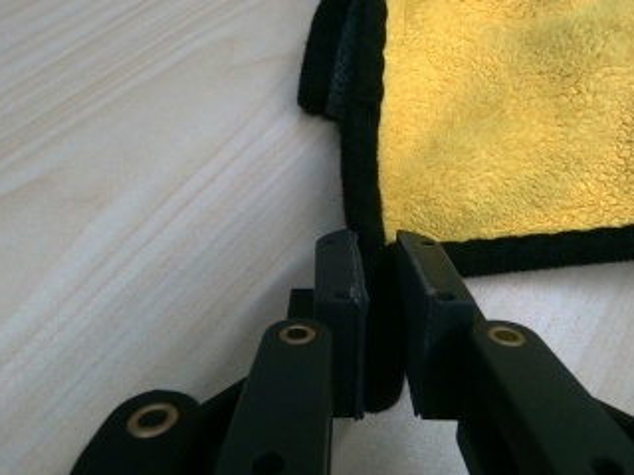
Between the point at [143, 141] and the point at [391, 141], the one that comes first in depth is the point at [391, 141].
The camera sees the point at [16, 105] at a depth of five inches.
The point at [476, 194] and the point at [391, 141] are one inch apart.
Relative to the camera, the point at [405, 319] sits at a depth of three inches.
